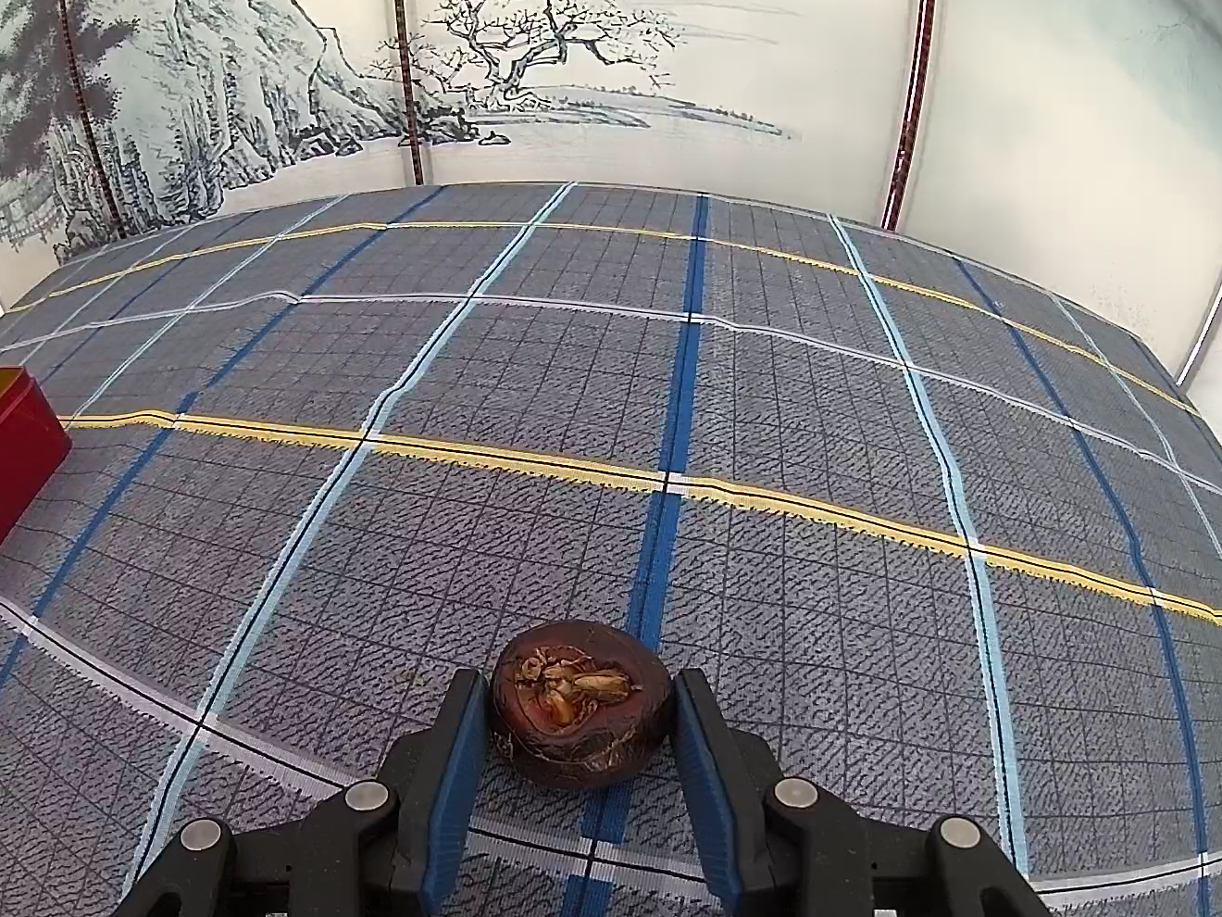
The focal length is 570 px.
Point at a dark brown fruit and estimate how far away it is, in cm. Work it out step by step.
Pixel: (580, 697)
Endpoints: (493, 704), (670, 704)
Size in the image = 670 - 493 = 177 px
Actual size ≈ 3.4 cm
Depth = focal length · actual size / size in the image = 570 · 3.4 / 177 = 10.9 cm
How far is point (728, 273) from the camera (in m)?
0.269
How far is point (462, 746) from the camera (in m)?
0.089
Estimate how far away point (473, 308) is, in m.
0.244
